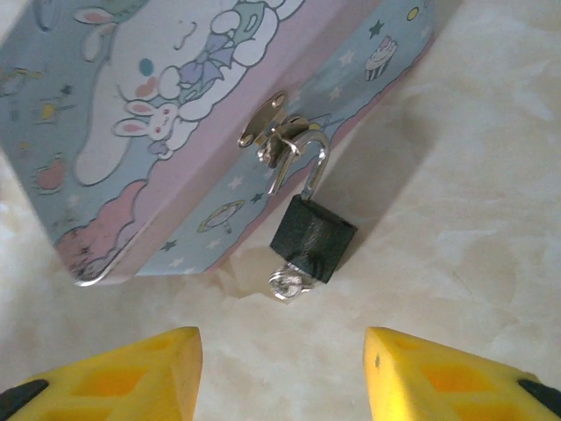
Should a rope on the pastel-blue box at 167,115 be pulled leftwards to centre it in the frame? no
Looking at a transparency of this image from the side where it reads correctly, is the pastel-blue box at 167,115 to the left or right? left
